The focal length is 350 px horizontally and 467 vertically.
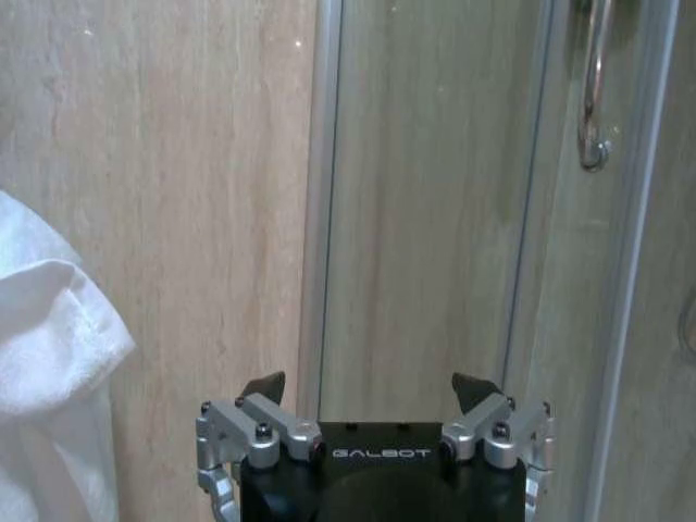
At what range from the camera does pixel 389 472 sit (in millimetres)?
118

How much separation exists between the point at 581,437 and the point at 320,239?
43.3cm

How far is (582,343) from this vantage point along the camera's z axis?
12.86 inches

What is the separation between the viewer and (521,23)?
0.36 metres

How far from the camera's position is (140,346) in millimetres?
527

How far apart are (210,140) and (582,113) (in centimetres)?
47.3

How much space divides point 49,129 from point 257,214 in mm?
271

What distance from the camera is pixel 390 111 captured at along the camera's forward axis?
1.679 ft

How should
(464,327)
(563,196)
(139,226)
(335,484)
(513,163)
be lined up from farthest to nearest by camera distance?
1. (139,226)
2. (464,327)
3. (513,163)
4. (563,196)
5. (335,484)

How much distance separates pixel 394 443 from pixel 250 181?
502 mm

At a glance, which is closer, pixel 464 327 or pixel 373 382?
pixel 464 327

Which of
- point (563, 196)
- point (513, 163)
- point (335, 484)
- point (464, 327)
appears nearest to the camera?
point (335, 484)

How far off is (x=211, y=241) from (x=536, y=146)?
456 millimetres

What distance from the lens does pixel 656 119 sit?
288 millimetres

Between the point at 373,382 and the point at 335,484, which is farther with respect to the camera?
the point at 373,382

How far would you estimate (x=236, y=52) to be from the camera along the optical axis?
1.765 ft

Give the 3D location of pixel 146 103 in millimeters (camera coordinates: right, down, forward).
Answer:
(-282, -165, 486)

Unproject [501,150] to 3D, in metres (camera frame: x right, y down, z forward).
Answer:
(0.157, -0.090, 0.374)

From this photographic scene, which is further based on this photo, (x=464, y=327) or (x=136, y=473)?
(x=136, y=473)

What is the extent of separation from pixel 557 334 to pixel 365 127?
0.35 metres

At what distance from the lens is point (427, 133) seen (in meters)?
0.46

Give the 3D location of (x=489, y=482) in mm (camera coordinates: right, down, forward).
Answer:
(46, 54, 118)

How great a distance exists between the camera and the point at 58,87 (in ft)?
1.43
